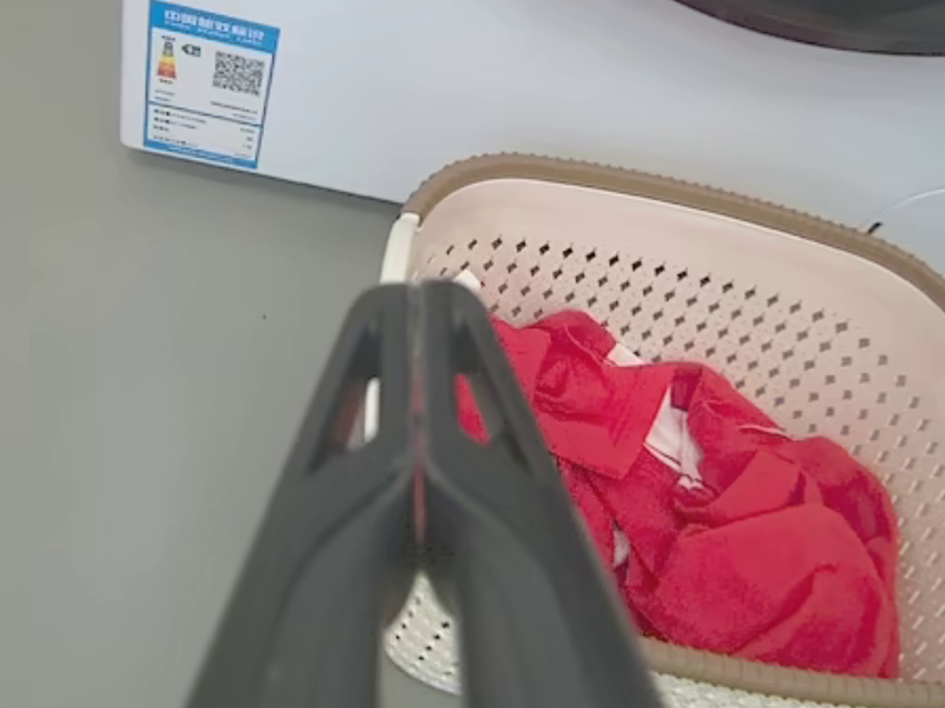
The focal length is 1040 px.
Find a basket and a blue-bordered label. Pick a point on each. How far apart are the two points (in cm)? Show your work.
Basket: at (730, 281), depth ≈ 53.7 cm
Blue-bordered label: at (205, 49), depth ≈ 53.0 cm
Gap in the image plane ≈ 29.5 cm
Depth gap = 53.7 - 53.0 = 0.7 cm
Distance = sqrt(gap in the image plane^2 + depth gap^2) = sqrt(29.5^2 + 0.7^2) = 29.5 cm
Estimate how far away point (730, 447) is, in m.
0.54
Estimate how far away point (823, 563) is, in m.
0.46
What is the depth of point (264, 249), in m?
0.59
